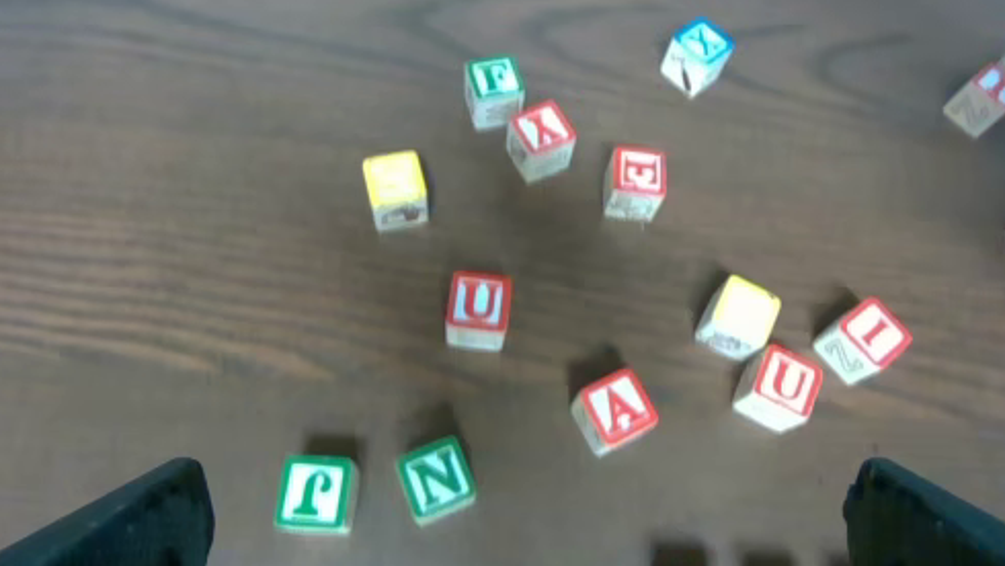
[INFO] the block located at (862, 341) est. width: 4cm.
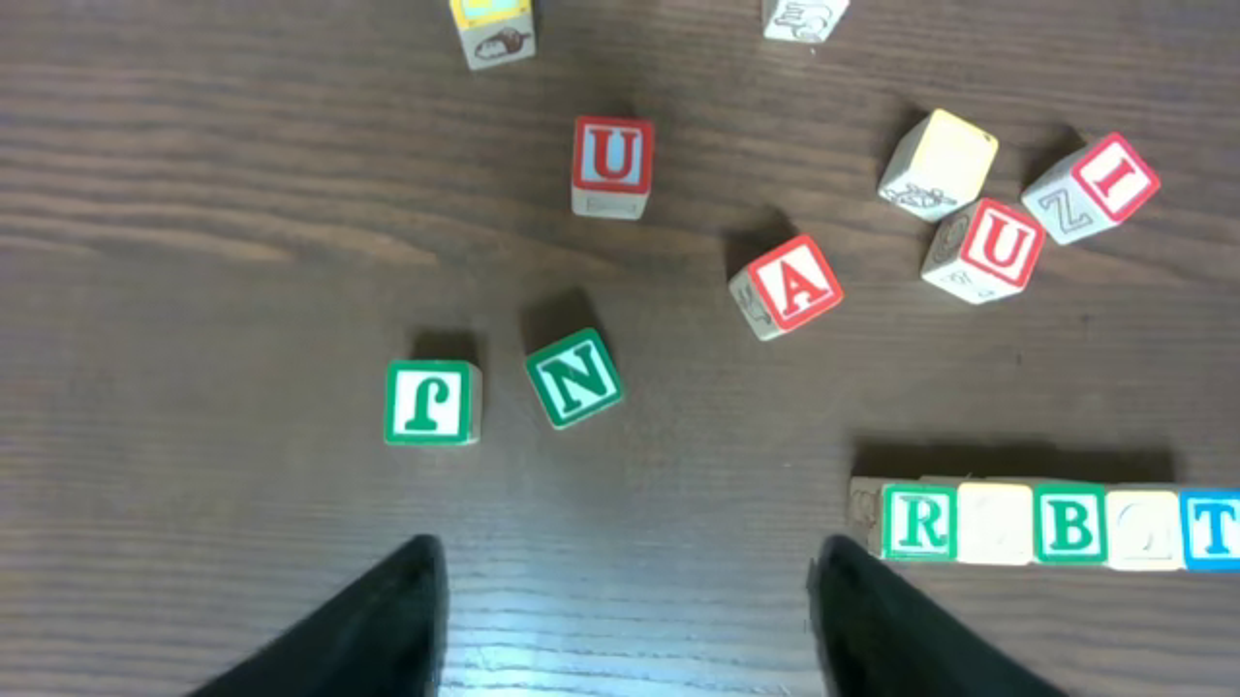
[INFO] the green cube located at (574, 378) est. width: 3cm.
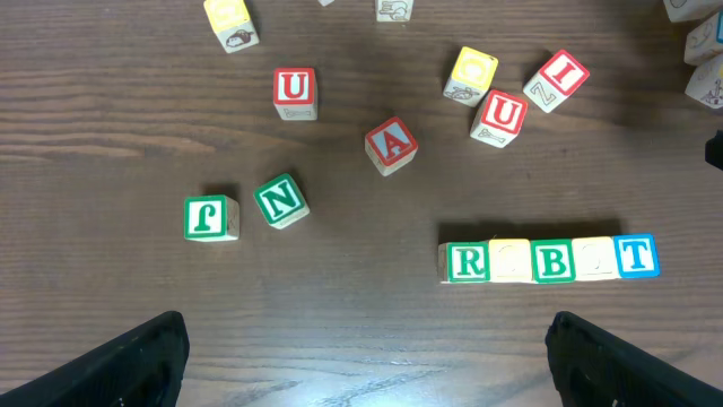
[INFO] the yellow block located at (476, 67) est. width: 3cm.
